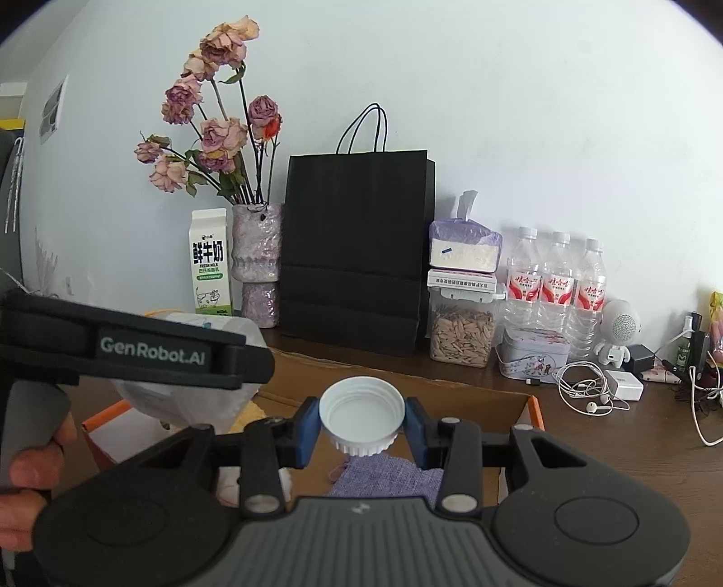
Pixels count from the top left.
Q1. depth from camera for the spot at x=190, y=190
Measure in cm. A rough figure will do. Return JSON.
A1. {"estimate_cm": 54}

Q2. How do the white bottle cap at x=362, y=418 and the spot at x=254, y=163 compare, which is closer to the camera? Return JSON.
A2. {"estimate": "white bottle cap at x=362, y=418"}

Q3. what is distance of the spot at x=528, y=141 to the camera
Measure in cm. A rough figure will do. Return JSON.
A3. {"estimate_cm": 48}

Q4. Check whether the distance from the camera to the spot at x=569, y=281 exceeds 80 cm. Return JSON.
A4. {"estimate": false}

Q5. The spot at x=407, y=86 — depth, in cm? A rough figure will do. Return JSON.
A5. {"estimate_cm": 52}

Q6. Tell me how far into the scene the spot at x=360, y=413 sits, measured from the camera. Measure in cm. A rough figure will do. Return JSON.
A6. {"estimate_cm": 13}

